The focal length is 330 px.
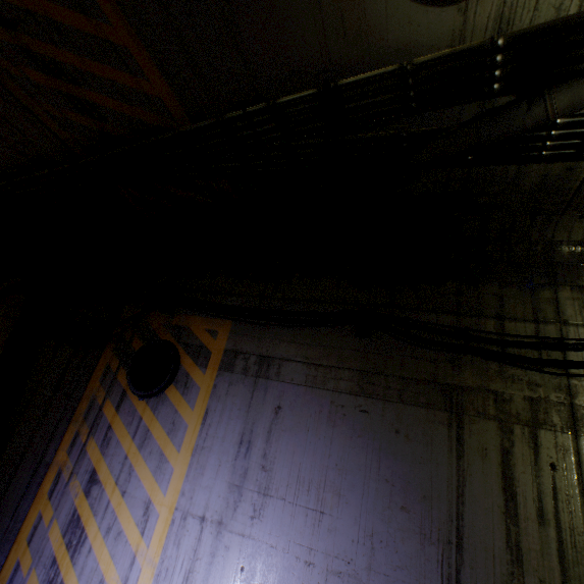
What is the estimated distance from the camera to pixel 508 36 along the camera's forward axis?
84.3 inches

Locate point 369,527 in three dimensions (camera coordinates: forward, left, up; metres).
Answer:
(3.25, -0.75, -2.28)

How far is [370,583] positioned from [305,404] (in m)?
1.67

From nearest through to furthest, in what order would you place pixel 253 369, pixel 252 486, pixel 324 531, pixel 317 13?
pixel 317 13 < pixel 324 531 < pixel 252 486 < pixel 253 369

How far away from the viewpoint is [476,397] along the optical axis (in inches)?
136

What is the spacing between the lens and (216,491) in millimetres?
3801

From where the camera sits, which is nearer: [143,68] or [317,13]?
[317,13]

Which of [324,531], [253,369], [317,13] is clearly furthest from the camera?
[253,369]

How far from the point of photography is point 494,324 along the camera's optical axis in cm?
371

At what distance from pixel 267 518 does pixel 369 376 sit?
185 centimetres

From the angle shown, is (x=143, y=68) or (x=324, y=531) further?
(x=324, y=531)

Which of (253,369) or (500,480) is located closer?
(500,480)

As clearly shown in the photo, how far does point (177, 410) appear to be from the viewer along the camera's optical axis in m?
4.38

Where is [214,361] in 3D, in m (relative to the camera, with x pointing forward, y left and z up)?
(4.54, 1.07, -0.95)

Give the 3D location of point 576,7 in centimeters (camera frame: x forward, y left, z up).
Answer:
(203, -184, 184)

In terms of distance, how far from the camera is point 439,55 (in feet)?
7.66

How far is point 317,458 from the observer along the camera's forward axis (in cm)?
365

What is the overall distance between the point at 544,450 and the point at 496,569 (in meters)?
1.10

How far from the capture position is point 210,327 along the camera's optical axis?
4.80 m

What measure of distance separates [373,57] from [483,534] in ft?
13.8

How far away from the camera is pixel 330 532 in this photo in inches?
131

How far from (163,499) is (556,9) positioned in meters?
5.69

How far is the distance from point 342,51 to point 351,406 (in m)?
3.48
